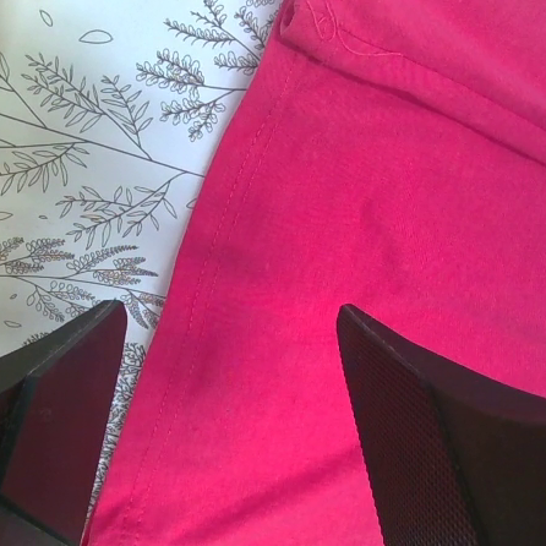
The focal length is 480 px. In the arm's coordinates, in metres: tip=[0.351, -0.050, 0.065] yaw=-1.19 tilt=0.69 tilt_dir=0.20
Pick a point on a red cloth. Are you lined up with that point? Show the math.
Red cloth: pixel (421, 167)
Going straight down, the gripper lands at: (211, 276)
Gap right in the image ≈ 0.087 m
Gap up in the image ≈ 0.045 m
Image right, in the arm's axes = (cos(yaw), sin(yaw)) = (cos(-1.19), sin(-1.19)) = (0.372, -0.928)
Image up, in the arm's axes = (-sin(yaw), cos(yaw)) = (0.928, 0.372)
Move = gap right × image right + gap up × image up = 0.087 × (0.372, -0.928) + 0.045 × (0.928, 0.372) = (0.074, -0.064) m
Target = tip + move = (0.351, -0.050) + (0.074, -0.064) = (0.425, -0.114) m
Distance to move = √(0.074² + (-0.064)²) = 0.098 m
Lined up (within 0.02 m)? 0.098 ≥ 0.02, so no
